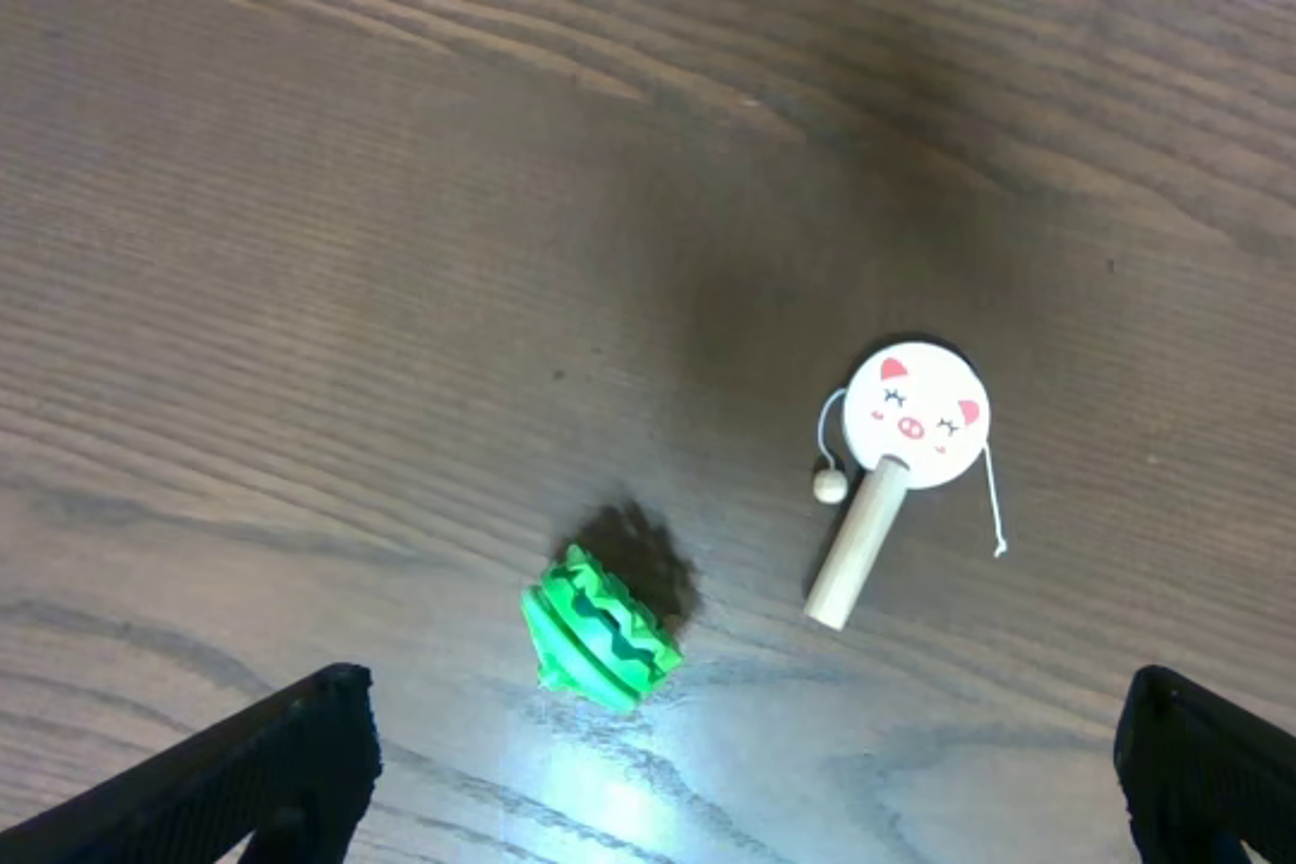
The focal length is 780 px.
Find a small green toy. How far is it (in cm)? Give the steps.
Pixel: (610, 658)
Edge pixels: (535, 586), (644, 694)
Span in the image = sqrt((644 - 535)^2 + (694 - 586)^2) = 153 px
Physical span ≈ 4.6 cm
Depth = focal length * physical span / span in the image = 780 * 4.6 / 153 = 23.5 cm
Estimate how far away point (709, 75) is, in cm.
28.8
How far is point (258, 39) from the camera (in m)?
0.291
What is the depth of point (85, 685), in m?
0.272
